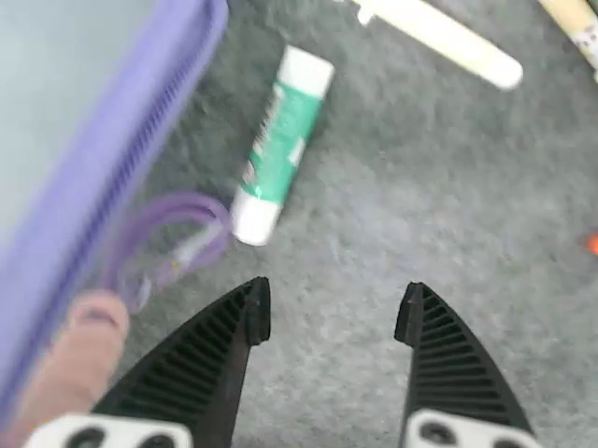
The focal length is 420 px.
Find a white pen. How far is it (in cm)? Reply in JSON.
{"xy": [439, 37], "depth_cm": 16.3}
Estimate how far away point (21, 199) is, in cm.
19.9
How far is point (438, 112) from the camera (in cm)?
18.3
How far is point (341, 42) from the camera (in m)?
0.172
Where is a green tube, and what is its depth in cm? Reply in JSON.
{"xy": [280, 145], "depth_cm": 17.0}
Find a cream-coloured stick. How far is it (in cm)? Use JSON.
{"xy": [579, 23], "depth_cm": 16.2}
